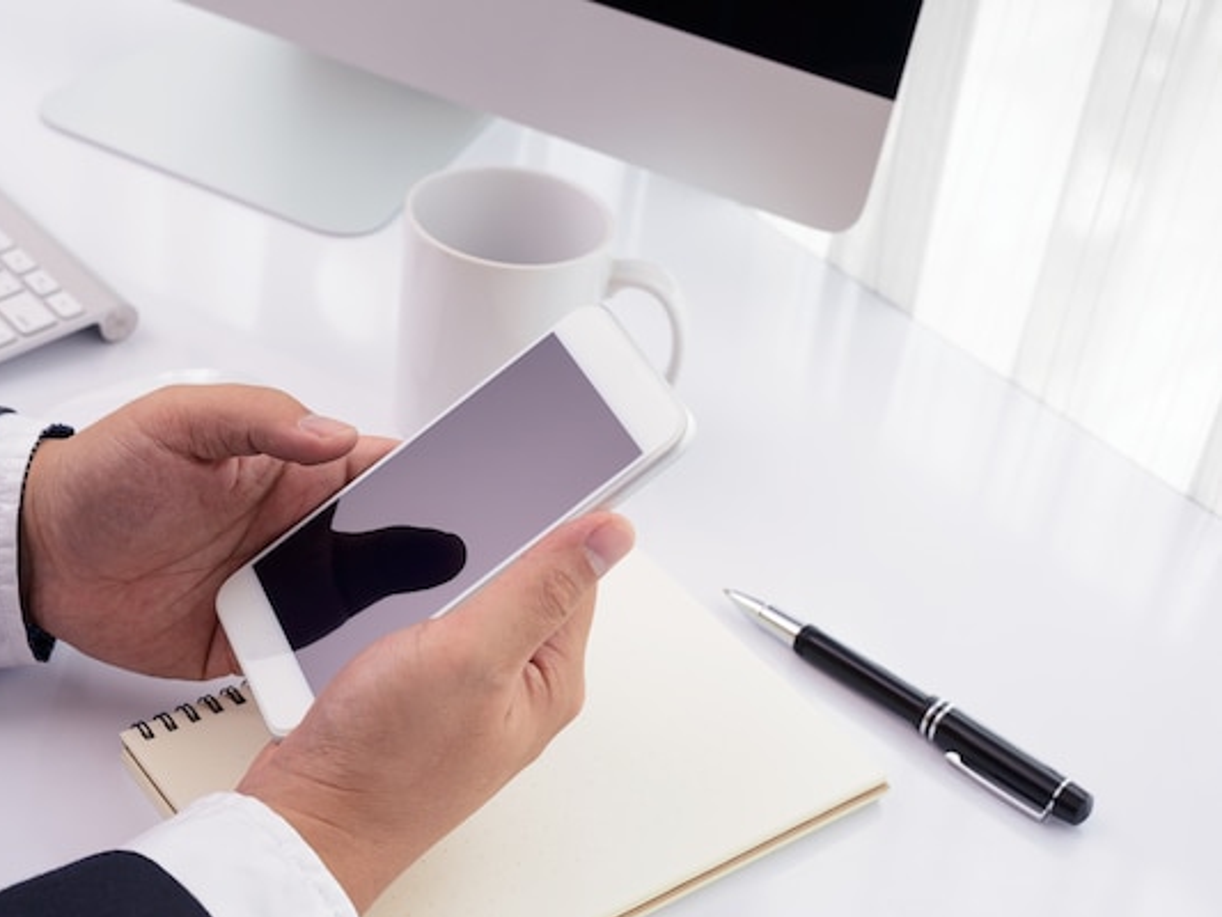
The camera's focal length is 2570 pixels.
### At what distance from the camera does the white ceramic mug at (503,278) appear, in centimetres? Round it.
The depth is 81 centimetres.

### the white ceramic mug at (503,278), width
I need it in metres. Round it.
0.08 metres wide.

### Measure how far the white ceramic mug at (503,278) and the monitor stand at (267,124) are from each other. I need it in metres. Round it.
Just about 0.24 metres.

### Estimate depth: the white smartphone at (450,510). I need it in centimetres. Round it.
Roughly 74 centimetres.

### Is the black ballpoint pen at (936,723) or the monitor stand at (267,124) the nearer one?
The black ballpoint pen, by the look of it.

